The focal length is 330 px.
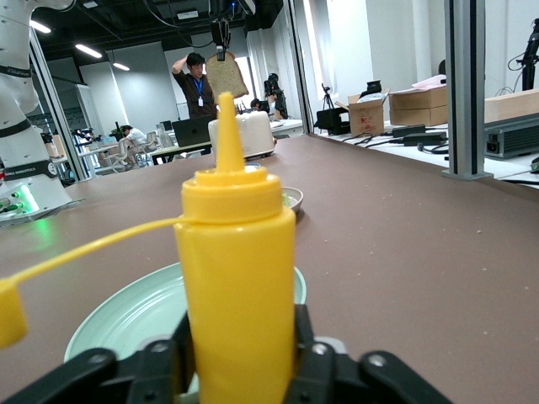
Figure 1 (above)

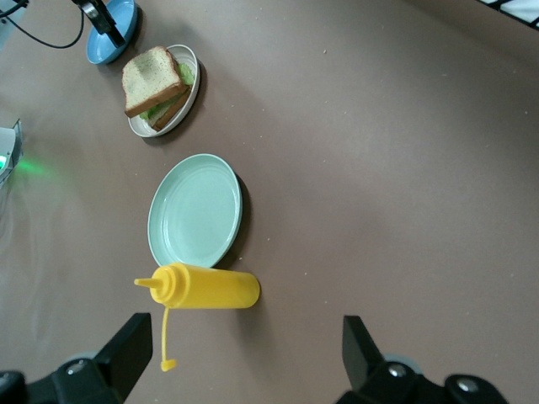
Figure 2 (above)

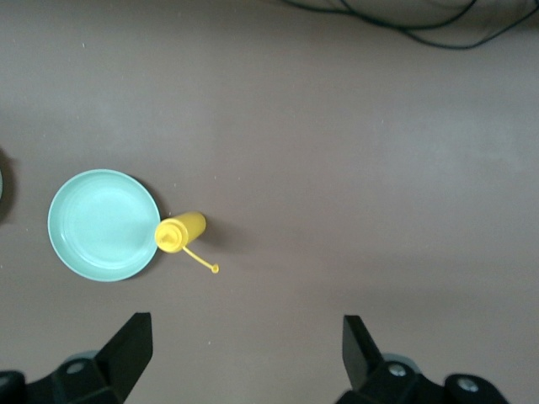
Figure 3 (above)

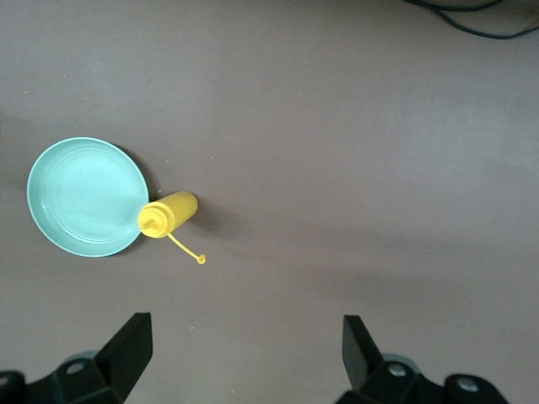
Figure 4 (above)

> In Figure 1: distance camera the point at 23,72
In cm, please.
84.2cm
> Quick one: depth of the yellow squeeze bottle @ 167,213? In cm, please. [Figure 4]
41.6cm
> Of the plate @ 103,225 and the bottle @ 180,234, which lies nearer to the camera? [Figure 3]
The bottle
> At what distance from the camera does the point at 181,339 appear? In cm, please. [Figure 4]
59.9cm
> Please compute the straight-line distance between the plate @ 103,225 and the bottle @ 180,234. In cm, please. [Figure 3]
22.7cm
